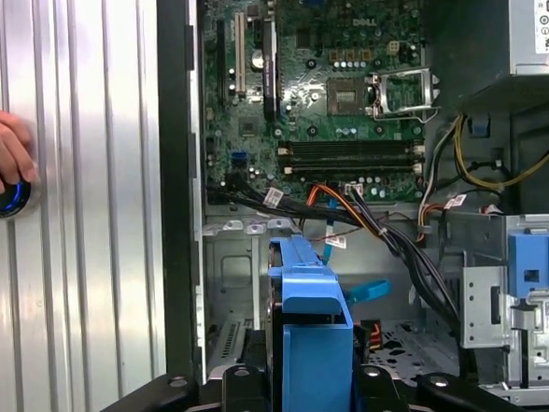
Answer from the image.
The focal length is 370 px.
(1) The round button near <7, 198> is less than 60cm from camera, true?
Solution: yes
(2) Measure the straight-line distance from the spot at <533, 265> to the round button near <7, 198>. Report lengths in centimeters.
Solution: 49.2cm
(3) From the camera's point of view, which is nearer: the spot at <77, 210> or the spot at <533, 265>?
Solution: the spot at <533, 265>
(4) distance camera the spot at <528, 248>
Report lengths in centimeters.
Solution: 26.4cm
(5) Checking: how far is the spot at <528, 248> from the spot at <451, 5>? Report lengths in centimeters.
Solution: 24.6cm
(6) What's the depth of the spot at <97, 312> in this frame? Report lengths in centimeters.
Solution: 43.2cm
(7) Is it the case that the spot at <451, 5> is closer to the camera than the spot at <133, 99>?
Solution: yes
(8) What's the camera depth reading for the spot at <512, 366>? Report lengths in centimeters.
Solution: 27.7cm
